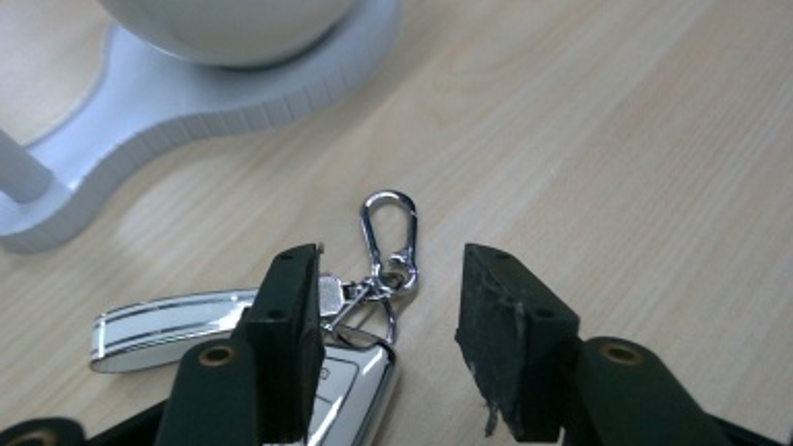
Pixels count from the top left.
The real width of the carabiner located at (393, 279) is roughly 17 mm.
